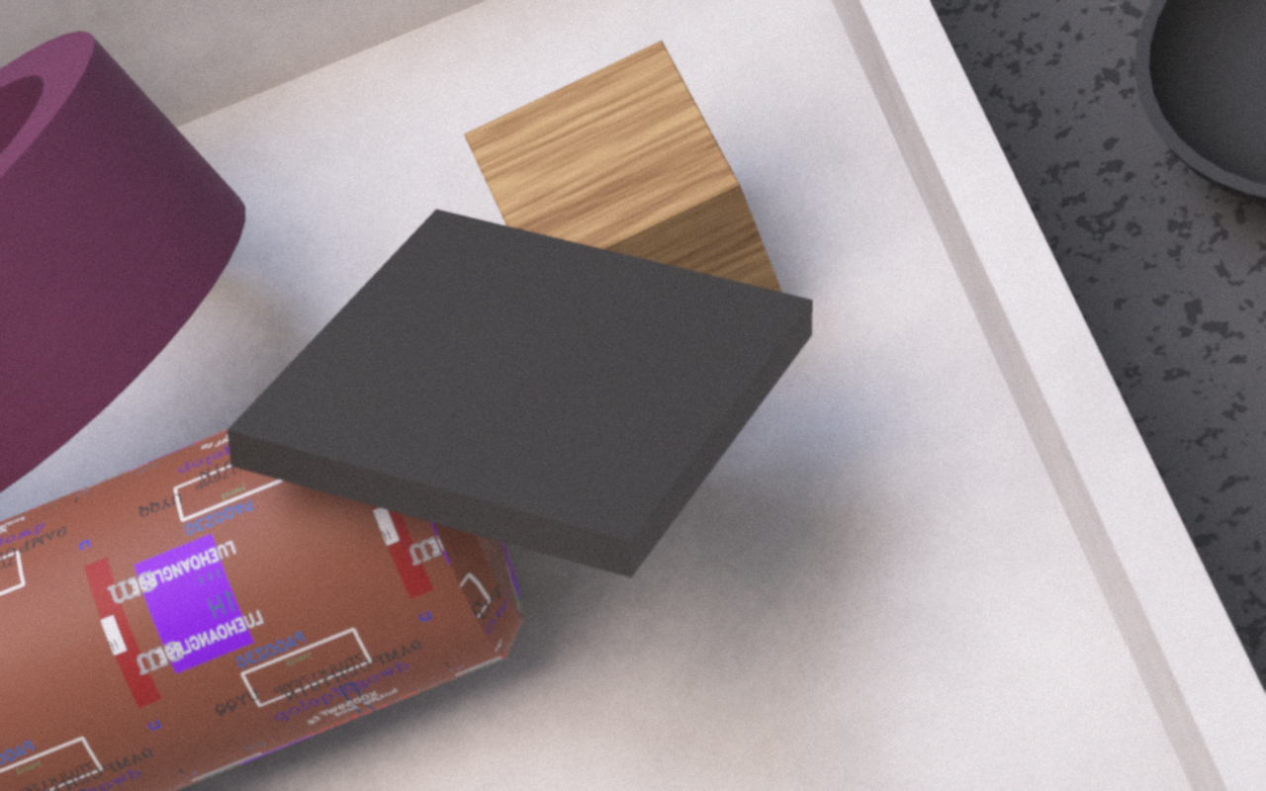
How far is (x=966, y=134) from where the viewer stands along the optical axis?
65.2 centimetres

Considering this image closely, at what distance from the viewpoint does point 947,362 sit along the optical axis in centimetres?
71.4

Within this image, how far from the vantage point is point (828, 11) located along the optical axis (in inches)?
30.71

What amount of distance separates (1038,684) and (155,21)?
10.43 inches

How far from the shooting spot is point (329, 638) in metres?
0.659

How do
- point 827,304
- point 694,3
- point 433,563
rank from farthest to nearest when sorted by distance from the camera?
1. point 694,3
2. point 827,304
3. point 433,563

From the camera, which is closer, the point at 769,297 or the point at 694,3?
the point at 769,297

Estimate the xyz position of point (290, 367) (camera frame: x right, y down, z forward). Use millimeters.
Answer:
(-65, -5, 658)

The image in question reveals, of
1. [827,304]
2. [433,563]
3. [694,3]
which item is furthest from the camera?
[694,3]

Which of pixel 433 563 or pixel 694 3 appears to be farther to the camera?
pixel 694 3

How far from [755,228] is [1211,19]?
11.2 cm

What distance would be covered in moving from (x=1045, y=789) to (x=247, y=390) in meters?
0.210

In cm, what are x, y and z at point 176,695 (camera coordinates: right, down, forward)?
(-8.7, 5.7, 66.0)

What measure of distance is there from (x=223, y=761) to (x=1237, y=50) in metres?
0.261

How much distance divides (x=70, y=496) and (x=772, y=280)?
151 millimetres

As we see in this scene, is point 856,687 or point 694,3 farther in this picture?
point 694,3

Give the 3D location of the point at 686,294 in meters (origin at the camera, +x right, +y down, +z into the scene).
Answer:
(0.010, -0.020, 0.675)

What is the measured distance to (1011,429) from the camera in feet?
2.294

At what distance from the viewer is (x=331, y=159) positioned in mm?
795

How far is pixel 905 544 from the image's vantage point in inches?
27.17

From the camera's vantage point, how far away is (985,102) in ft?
2.479

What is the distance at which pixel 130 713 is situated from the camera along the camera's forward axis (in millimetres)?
661

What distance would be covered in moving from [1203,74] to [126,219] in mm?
227
